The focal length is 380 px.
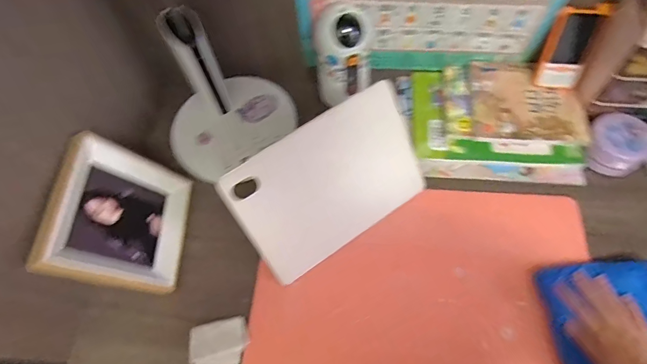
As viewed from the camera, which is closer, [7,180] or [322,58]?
[7,180]

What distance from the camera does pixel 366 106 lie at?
1.710 ft

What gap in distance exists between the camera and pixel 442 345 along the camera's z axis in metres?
0.52

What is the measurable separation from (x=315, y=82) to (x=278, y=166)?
25.2 centimetres

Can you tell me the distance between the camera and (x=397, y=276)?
1.825ft

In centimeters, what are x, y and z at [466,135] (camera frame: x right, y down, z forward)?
(23.0, -7.5, 60.3)

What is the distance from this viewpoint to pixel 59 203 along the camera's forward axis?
45.5cm

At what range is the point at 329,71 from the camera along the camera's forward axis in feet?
1.97

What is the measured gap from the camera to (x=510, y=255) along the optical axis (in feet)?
1.77

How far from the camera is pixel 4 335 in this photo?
1.410 ft

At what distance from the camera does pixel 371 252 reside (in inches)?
22.46

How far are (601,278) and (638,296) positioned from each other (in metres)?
0.04

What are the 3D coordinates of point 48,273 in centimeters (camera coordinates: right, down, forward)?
(-31.5, 10.4, 43.1)

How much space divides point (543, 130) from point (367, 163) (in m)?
0.29

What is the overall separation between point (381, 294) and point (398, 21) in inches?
16.82

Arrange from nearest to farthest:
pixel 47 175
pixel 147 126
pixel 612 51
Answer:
1. pixel 47 175
2. pixel 612 51
3. pixel 147 126

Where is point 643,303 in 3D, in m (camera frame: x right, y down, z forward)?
(0.408, 0.154, 0.480)

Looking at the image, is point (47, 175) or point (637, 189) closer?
point (47, 175)

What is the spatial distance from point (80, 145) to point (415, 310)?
0.51 m

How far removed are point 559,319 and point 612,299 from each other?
0.07m

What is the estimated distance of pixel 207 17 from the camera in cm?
66.5

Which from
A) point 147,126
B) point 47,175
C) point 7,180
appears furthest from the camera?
point 147,126

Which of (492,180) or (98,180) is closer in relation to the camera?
(98,180)
